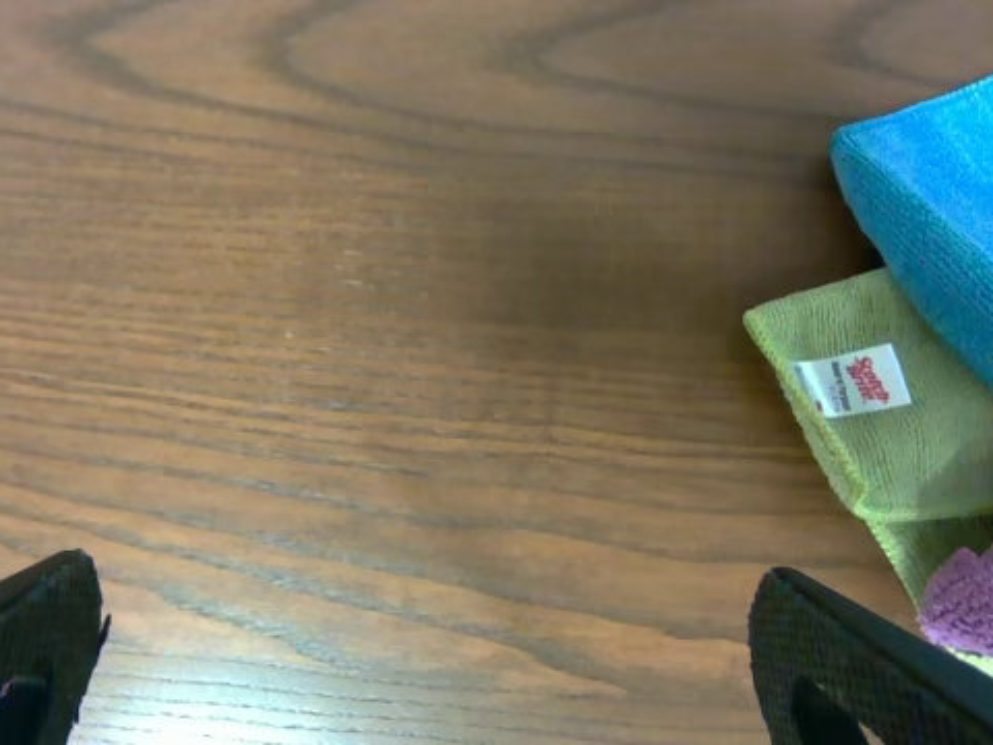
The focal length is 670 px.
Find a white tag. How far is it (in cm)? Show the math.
Location: (853, 381)
Edge pixels: (846, 354), (858, 413)
Size in pixels = √((858 - 846)² + (413 - 354)²) = 60 px
Real size ≈ 2.0 cm
Distance = focal length × real size / size in pixels = 670 × 2.0 / 60 = 22.3 cm
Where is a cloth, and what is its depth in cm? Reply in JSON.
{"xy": [963, 172], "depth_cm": 24.9}
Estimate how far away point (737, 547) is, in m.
0.235
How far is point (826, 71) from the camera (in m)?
0.273
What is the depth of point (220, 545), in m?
0.244
